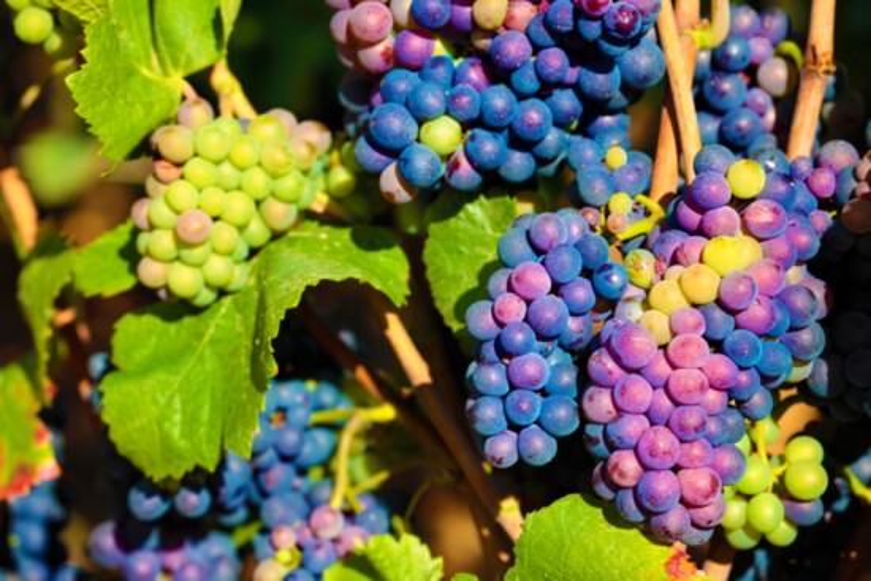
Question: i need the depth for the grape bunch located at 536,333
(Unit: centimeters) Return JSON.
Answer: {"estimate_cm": 66.1}

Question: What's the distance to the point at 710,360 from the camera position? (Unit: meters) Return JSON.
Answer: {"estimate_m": 0.646}

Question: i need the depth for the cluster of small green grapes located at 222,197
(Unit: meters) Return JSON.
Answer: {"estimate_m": 0.740}

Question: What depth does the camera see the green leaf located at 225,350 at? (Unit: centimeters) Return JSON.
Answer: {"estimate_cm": 75.2}

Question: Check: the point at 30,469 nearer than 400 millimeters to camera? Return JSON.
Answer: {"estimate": false}

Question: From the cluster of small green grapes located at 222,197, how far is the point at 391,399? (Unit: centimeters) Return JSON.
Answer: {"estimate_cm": 12.6}

